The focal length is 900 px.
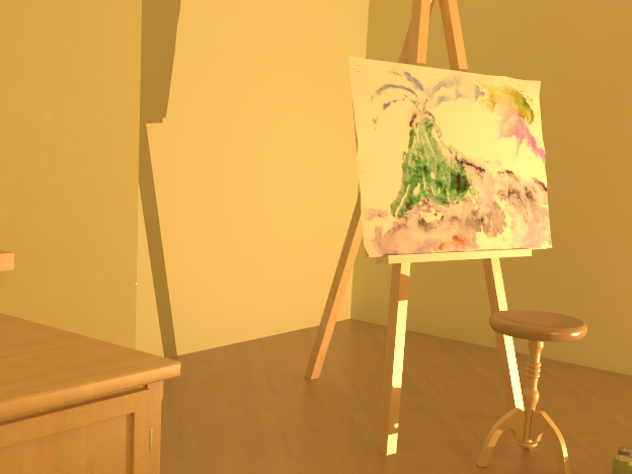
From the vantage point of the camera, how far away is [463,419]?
3.76 metres

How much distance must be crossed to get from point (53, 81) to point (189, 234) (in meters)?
2.38

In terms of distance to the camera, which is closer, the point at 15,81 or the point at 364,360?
the point at 15,81

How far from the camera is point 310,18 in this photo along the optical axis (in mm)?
5157

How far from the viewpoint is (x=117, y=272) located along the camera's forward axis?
2.45m

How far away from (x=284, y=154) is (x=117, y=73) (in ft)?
8.98

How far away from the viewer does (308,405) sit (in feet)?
12.7

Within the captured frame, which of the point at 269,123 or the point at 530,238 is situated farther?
the point at 269,123

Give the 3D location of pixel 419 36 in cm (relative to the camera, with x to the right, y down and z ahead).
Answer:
(40, -77, 350)

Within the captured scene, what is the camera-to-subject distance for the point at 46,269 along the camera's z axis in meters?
2.27

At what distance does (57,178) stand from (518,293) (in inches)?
131

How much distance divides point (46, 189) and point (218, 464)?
4.25ft

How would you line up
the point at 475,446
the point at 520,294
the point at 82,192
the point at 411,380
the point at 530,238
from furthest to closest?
1. the point at 520,294
2. the point at 411,380
3. the point at 530,238
4. the point at 475,446
5. the point at 82,192

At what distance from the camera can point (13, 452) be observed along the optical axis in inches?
56.8

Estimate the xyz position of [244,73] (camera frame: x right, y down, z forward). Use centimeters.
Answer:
(-37, -85, 479)

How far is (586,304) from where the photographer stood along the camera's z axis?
15.8 feet

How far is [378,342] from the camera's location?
16.9 feet

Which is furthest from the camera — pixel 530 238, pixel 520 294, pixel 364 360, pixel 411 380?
pixel 520 294

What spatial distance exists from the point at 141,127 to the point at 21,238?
6.99ft

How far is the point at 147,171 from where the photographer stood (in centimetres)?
433

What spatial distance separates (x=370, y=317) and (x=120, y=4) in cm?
361

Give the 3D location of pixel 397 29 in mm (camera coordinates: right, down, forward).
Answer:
(492, -1239, 5461)

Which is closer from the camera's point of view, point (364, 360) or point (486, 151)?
point (486, 151)
